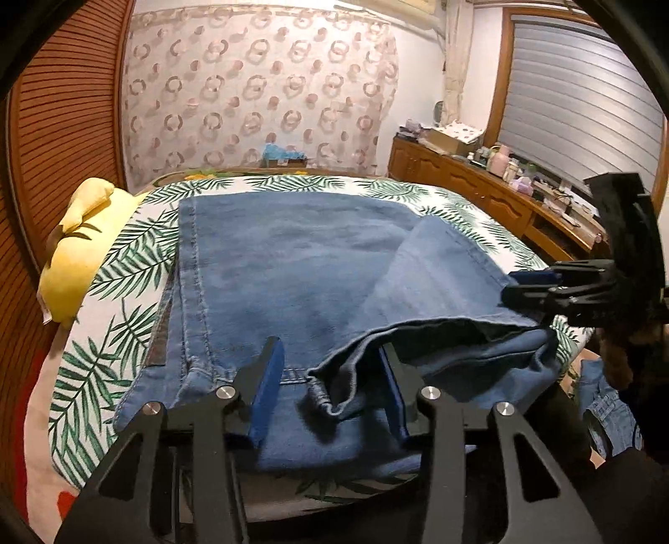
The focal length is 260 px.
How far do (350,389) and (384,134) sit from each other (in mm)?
2266

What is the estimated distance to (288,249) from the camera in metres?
0.200

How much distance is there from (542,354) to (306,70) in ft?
6.882

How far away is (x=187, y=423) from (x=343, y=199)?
0.789 feet

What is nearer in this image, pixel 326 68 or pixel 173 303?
pixel 173 303

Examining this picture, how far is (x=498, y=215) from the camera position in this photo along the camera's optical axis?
1.219 m

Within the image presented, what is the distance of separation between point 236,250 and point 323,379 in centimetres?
12.1

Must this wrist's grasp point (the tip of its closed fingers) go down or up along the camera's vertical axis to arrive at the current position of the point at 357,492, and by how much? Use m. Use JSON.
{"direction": "down", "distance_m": 0.076}

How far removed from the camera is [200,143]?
153.3 centimetres

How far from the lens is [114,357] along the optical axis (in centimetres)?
12.6

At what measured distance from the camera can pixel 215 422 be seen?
6.2cm

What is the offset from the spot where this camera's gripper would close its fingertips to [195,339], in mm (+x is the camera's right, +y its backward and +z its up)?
(-76, 0, 1)

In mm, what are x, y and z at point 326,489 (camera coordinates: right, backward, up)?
(-1, -98, -105)

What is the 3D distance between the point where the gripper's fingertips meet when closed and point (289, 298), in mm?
49

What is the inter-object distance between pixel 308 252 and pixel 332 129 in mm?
1964

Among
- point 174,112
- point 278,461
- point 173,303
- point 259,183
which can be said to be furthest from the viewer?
point 174,112

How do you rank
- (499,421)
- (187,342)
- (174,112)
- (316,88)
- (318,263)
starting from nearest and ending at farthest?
(499,421) < (187,342) < (318,263) < (174,112) < (316,88)

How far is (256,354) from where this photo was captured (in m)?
0.131

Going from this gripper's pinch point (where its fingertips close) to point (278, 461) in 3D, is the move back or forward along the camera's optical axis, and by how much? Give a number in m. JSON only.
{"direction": "back", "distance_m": 0.040}

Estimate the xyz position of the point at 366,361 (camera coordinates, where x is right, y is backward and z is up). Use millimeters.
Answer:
(18, -114, -37)

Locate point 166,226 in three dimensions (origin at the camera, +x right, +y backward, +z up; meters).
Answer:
(-0.194, -0.259, 0.065)

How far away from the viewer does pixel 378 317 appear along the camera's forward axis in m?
0.162

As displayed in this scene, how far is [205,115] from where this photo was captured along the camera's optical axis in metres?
1.412

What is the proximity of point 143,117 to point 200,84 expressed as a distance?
48.6cm

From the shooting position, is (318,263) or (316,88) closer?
(318,263)

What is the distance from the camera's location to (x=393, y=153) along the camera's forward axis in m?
2.005

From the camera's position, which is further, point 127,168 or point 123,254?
point 127,168
